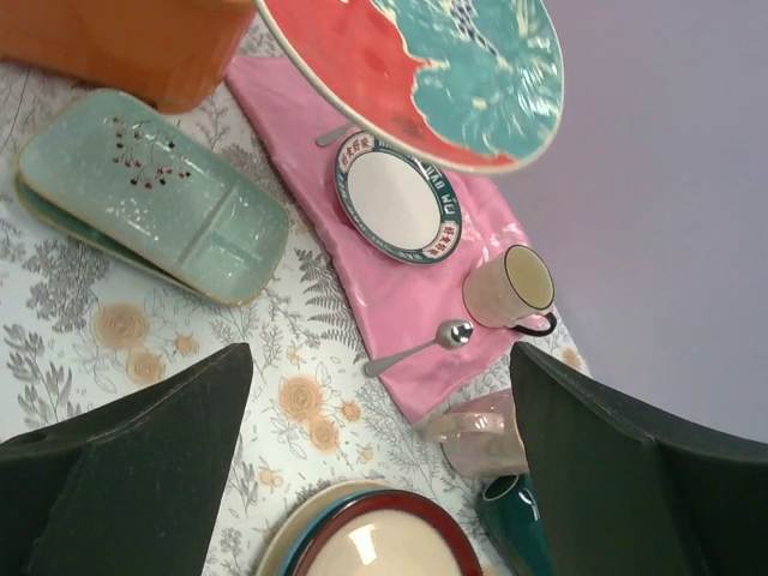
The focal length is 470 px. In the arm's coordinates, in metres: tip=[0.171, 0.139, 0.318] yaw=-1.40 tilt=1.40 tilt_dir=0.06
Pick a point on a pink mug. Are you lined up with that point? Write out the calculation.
Pink mug: pixel (478, 435)
Going straight down, the gripper lands at: (178, 469)
Error right in the image ≈ 0.259 m
Error up in the image ≈ 0.044 m
Image right, in the arm's axes = (cos(yaw), sin(yaw)) = (cos(-1.40), sin(-1.40)) = (0.170, -0.985)
Image up, in the arm's axes = (-sin(yaw), cos(yaw)) = (0.985, 0.170)
Move = error right × image right + error up × image up = 0.259 × (0.170, -0.985) + 0.044 × (0.985, 0.170) = (0.087, -0.248) m
New position = tip + move = (0.171, 0.139) + (0.087, -0.248) = (0.258, -0.109) m
Length of the move = √(0.087² + (-0.248)²) = 0.263 m
Lined up (within 0.02 m)? 0.263 ≥ 0.02, so no
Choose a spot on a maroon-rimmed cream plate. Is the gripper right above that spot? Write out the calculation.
Maroon-rimmed cream plate: pixel (390, 533)
Going straight down, the gripper lands at: (178, 469)
Error right in the image ≈ 0.177 m
Error up in the image ≈ -0.044 m
Image right, in the arm's axes = (cos(yaw), sin(yaw)) = (cos(-1.40), sin(-1.40)) = (0.170, -0.985)
Image up, in the arm's axes = (-sin(yaw), cos(yaw)) = (0.985, 0.170)
Move = error right × image right + error up × image up = 0.177 × (0.170, -0.985) + (-0.044) × (0.985, 0.170) = (-0.013, -0.182) m
New position = tip + move = (0.171, 0.139) + (-0.013, -0.182) = (0.158, -0.043) m
Length of the move = √((-0.013)² + (-0.182)²) = 0.182 m
Lined up (within 0.02 m)? 0.182 ≥ 0.02, so no
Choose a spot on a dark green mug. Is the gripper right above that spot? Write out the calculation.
Dark green mug: pixel (508, 510)
Going straight down, the gripper lands at: (178, 469)
Error right in the image ≈ 0.314 m
Error up in the image ≈ -0.022 m
Image right, in the arm's axes = (cos(yaw), sin(yaw)) = (cos(-1.40), sin(-1.40)) = (0.170, -0.985)
Image up, in the arm's axes = (-sin(yaw), cos(yaw)) = (0.985, 0.170)
Move = error right × image right + error up × image up = 0.314 × (0.170, -0.985) + (-0.022) × (0.985, 0.170) = (0.032, -0.313) m
New position = tip + move = (0.171, 0.139) + (0.032, -0.313) = (0.203, -0.174) m
Length of the move = √(0.032² + (-0.313)²) = 0.315 m
Lined up (within 0.02 m)? 0.315 ≥ 0.02, so no
